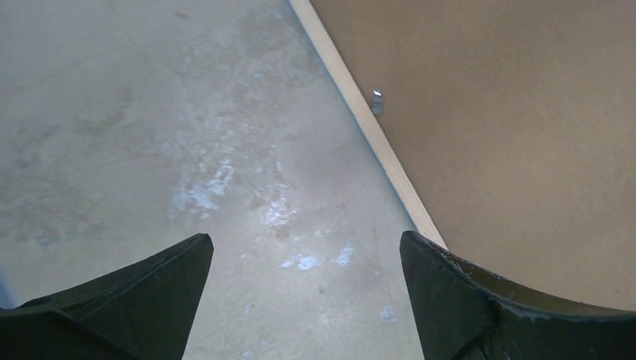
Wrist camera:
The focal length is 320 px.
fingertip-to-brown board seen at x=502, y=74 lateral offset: 162 mm to the right
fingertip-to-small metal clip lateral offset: 56 mm to the right
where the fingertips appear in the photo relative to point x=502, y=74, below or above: below
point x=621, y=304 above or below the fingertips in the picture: below
